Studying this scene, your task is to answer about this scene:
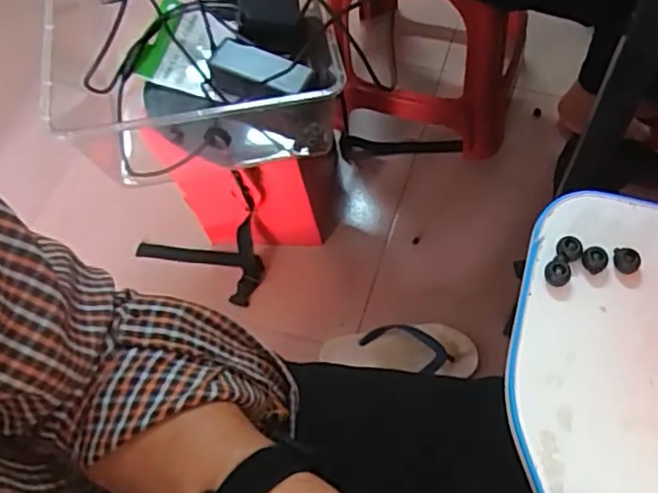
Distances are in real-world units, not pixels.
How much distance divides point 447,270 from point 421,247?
0.202ft

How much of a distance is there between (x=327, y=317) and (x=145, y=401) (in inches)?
29.30

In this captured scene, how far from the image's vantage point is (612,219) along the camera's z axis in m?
0.375

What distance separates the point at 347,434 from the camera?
460 mm

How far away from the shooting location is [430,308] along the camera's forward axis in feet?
3.508

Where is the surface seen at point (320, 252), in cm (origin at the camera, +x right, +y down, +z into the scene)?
(-0.9, 0.9, 110.1)

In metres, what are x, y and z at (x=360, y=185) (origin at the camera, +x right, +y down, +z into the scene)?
(0.063, -0.116, 1.194)

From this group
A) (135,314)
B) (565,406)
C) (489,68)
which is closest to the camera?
(565,406)

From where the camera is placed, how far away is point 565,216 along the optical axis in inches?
14.87

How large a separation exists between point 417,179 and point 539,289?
808 mm

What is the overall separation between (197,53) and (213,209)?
0.930ft

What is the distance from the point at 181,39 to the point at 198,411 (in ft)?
2.186

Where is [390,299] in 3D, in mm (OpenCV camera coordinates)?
(109, 90, 1090)

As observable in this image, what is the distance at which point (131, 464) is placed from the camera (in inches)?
13.06

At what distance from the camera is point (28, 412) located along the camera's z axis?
33.2cm

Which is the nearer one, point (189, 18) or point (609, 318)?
point (609, 318)

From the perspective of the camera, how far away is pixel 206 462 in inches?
12.47

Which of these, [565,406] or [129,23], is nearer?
[565,406]

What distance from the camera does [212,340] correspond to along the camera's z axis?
37.4 centimetres

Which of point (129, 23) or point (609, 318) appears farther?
point (129, 23)

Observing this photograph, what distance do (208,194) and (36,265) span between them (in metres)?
0.748

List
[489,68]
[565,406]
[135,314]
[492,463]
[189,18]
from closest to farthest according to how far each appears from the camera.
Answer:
[565,406] < [135,314] < [492,463] < [189,18] < [489,68]

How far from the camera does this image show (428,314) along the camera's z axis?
3.503 feet
